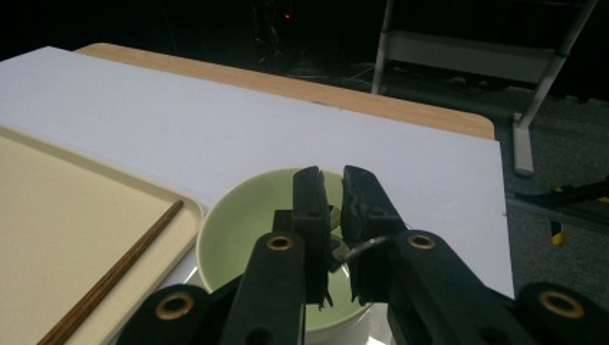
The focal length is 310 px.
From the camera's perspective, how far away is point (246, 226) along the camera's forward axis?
230 mm

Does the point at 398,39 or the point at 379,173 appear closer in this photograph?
the point at 379,173

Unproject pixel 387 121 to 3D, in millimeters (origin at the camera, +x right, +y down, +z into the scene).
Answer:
(110, -67, 412)

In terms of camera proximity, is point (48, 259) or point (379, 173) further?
point (379, 173)

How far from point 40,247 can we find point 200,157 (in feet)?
0.527

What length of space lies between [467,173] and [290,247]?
32.4cm

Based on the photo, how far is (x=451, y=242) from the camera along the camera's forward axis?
0.268 meters

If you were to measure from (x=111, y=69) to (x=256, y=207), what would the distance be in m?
0.458

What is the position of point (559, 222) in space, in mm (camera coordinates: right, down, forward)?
(939, 183, 1139)

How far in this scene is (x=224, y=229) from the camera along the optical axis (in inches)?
8.35

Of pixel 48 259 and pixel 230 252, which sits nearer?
pixel 230 252

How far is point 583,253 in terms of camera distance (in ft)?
3.426

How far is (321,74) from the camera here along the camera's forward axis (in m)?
1.959

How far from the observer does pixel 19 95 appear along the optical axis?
45.8 cm

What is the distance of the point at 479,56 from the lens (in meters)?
1.455

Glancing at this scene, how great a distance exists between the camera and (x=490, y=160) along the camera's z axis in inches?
13.92

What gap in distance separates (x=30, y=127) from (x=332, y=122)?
38.6 centimetres
